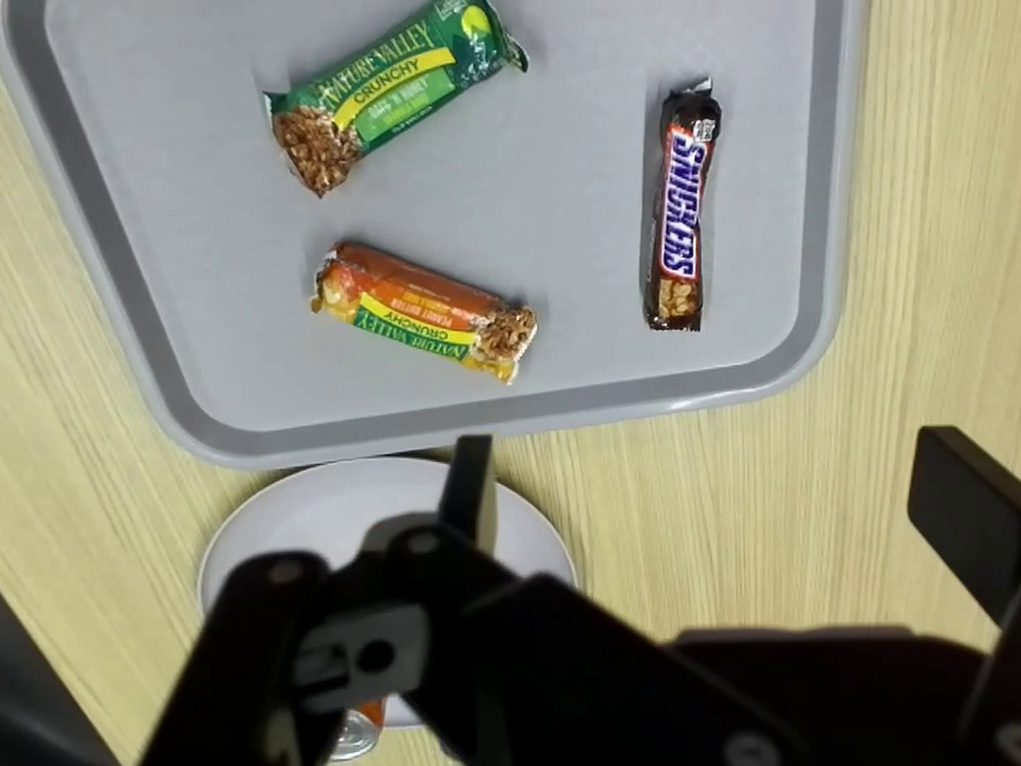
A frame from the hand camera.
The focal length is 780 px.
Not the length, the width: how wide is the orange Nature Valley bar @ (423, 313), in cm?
4.3 cm

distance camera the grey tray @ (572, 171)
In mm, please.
426 mm

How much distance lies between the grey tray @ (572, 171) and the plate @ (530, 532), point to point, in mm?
250 mm

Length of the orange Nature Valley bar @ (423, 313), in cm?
12.2 cm

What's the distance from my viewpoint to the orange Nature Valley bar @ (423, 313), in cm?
42.8 cm

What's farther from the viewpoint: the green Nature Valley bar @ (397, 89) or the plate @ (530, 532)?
The plate

